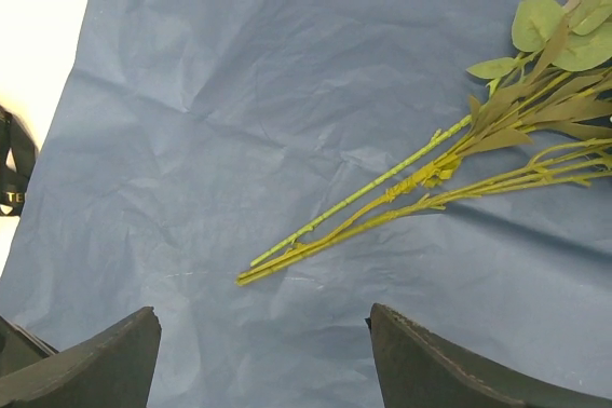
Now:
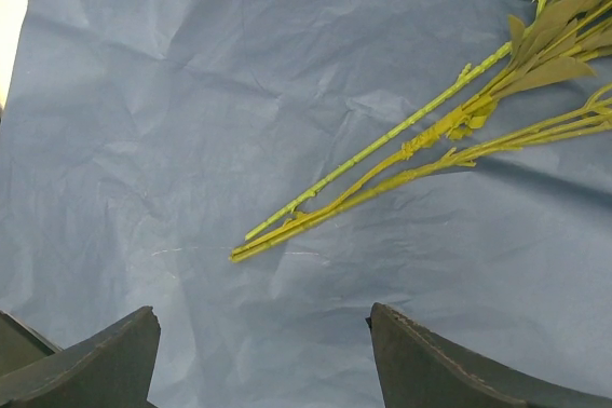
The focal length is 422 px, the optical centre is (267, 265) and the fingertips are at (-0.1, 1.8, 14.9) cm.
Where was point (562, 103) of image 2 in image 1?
[511, 163]
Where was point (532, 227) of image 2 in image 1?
[491, 260]
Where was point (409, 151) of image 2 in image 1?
[392, 195]
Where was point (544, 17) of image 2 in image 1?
[494, 98]
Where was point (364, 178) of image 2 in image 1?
[354, 216]
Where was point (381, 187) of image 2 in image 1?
[369, 223]
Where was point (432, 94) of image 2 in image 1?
[410, 151]
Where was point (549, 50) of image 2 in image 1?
[499, 122]
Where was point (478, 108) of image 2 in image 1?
[446, 163]
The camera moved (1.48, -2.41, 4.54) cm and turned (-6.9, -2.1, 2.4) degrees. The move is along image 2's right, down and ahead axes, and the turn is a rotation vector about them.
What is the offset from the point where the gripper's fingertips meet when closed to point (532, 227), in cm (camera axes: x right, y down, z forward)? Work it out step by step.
Match in image 1: (491, 260)
Lens distortion: small
Without the rotation = (491, 260) rotated by (6.9, 2.1, -2.4) degrees = (512, 198)
Parallax in y = 198 - 227 = -29 px
Pixels from centre = 198 - 265 = -67 px
Depth = (focal length × move down - pixels from centre × move ahead) / parallax = (422 × (-2.41) - (-67) × 4.54) / (-29) = (-1017.02 - (-304.18)) / (-29) = -712.84 / (-29) = 24.6 cm
Right of the camera ≈ 15.6 cm
Down from the camera ≈ -2.2 cm
From the fingertips = (right, down, depth) - fingertips = (15.6, -2.2, 24.6) - (-0.1, 1.8, 14.9) = (15.7, -4.0, 9.7) cm
Between the fingers? no
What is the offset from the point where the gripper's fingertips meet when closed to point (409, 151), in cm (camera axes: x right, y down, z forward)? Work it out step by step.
Match in image 1: (392, 195)
Lens distortion: small
Without the rotation = (392, 195) rotated by (6.9, 2.1, -2.4) degrees = (409, 135)
Parallax in y = 135 - 151 = -16 px
Pixels from centre = 135 - 265 = -130 px
Depth = (focal length × move down - pixels from centre × move ahead) / parallax = (422 × (-2.41) - (-130) × 4.54) / (-16) = (-1017.02 - (-590.2)) / (-16) = -426.82 / (-16) = 26.7 cm
Right of the camera = (x - centre x) × depth / focal length = (409 - 267) × 26.7 / 422 = 9.0 cm
Down from the camera = (y - centre y) × depth / focal length = (151 - 265) × 26.7 / 422 = -7.2 cm
From the fingertips = (right, down, depth) - fingertips = (9.0, -7.2, 26.7) - (-0.1, 1.8, 14.9) = (9.1, -9.0, 11.8) cm
Between the fingers? no
